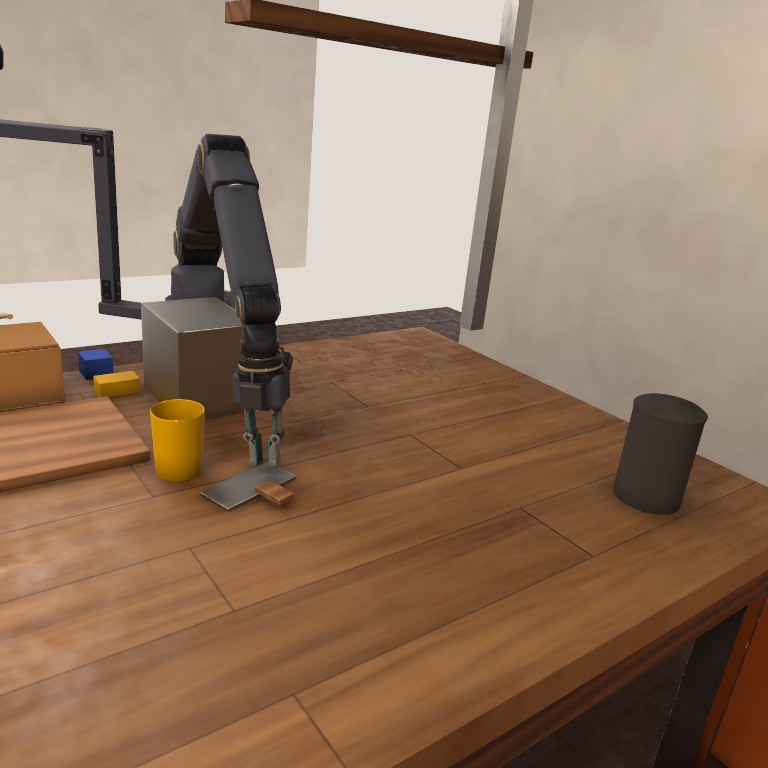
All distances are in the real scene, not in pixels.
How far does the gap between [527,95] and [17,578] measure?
3.751m

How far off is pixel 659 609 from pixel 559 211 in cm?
324.1

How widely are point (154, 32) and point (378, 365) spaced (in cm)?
454.6

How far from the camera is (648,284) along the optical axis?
338.0cm

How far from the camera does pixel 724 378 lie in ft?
10.301

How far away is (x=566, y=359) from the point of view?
386.1 centimetres

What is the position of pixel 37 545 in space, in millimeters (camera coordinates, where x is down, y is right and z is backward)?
(191, -410, -811)

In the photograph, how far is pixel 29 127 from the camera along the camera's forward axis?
136.0cm

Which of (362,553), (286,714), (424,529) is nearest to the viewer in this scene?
(286,714)

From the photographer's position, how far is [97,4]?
4664 mm

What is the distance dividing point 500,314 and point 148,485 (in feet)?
11.410

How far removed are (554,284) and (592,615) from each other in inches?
128.05

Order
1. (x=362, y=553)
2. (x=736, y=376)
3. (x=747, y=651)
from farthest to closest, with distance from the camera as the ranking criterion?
(x=736, y=376), (x=747, y=651), (x=362, y=553)

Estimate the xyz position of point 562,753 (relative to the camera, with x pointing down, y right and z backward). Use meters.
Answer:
(0.904, 0.437, -1.678)

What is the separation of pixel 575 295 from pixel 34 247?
12.502 feet

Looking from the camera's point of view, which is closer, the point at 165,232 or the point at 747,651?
the point at 747,651

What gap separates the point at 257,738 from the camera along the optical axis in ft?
1.953

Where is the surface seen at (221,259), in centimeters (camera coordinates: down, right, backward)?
(-106.0, -138.4, -584.2)

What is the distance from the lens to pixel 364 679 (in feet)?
2.192

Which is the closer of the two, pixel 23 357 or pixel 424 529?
pixel 424 529

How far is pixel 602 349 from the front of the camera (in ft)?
11.993

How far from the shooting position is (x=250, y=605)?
2.461 feet

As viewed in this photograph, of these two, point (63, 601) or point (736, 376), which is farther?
point (736, 376)
